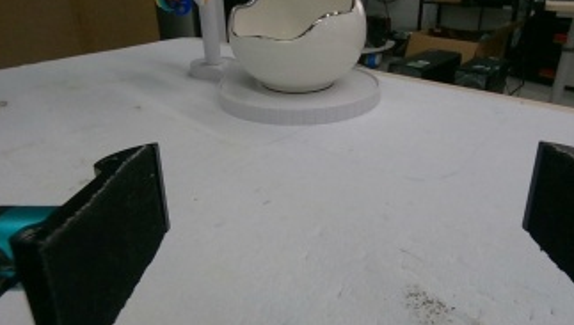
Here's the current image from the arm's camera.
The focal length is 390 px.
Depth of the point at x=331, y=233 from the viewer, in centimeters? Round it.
20
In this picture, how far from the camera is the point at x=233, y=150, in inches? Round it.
12
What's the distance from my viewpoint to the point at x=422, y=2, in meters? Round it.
2.48
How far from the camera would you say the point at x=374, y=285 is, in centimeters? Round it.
17
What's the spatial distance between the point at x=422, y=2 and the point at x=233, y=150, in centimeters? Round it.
260
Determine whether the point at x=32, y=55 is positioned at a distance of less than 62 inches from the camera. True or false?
True
